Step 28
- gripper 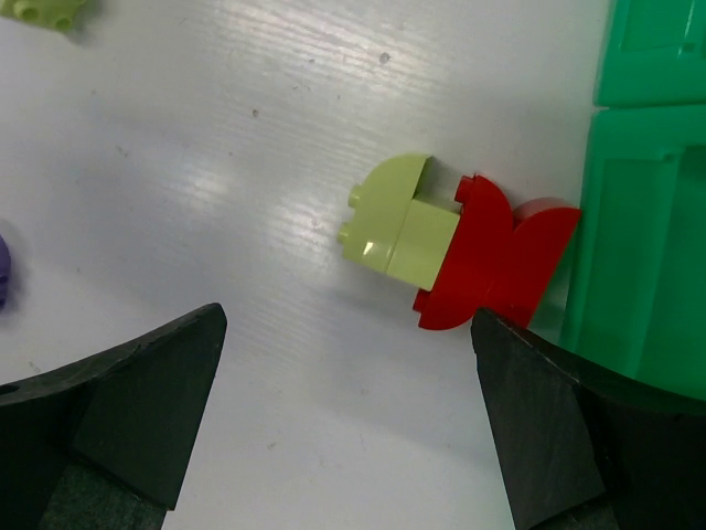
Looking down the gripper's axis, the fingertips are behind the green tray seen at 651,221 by 0.5 in.
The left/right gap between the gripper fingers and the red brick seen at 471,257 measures 1.8 in to the right.
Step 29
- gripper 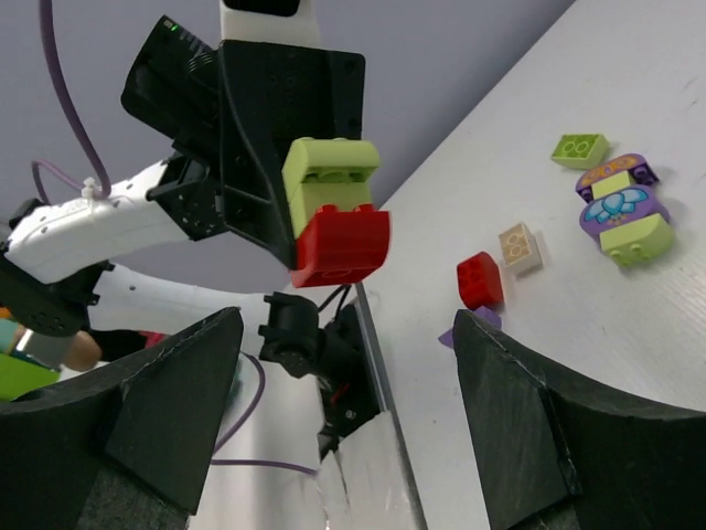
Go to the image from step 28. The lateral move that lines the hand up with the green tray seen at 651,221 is 3.7 in to the right.
